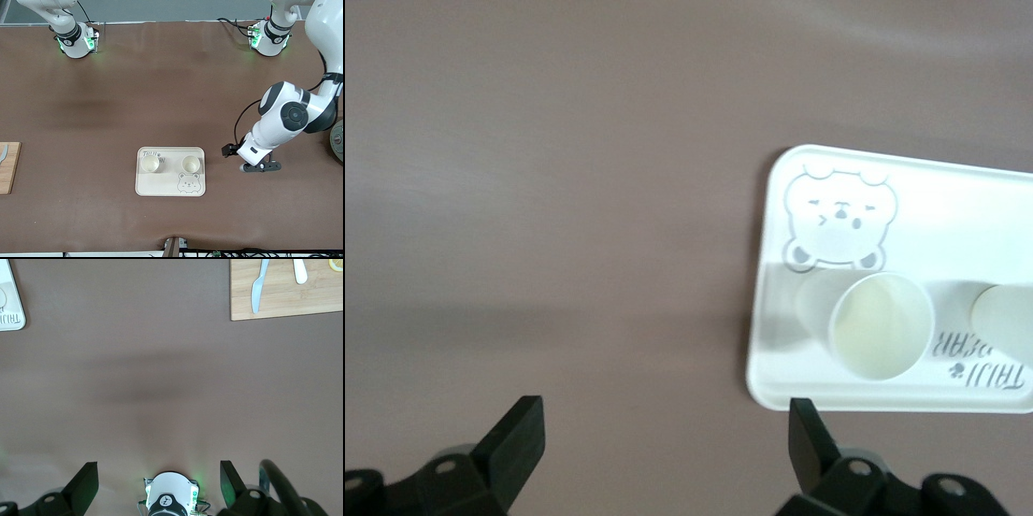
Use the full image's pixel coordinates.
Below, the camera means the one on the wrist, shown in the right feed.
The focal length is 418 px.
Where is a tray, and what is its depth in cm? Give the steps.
Position in the image: (959, 230)
Edges: (889, 410), (892, 156)
Apparent size = sqrt((892 - 889)^2 + (410 - 156)^2) = 254 px
Real size: about 22.5 cm
Distance = focal length * real size / apparent size = 418 * 22.5 / 254 = 37.0 cm
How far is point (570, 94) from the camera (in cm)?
30.5
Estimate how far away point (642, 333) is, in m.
0.335
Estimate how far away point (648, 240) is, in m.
0.327
